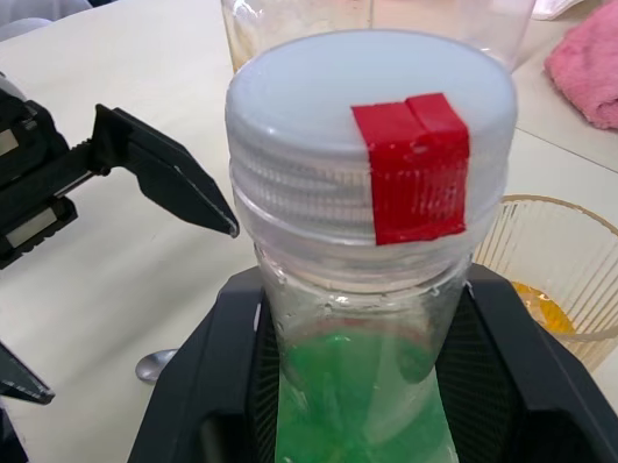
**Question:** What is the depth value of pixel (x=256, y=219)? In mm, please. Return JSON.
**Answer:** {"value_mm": 61}

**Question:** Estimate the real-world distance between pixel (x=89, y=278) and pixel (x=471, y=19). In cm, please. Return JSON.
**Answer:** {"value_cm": 37.4}

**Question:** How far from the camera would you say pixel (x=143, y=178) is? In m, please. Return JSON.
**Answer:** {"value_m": 0.184}

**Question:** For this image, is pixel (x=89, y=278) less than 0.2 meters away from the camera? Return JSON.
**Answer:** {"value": false}

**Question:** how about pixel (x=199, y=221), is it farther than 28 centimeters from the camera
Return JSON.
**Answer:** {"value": false}

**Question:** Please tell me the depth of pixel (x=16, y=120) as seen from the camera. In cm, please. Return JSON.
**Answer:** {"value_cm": 15.1}

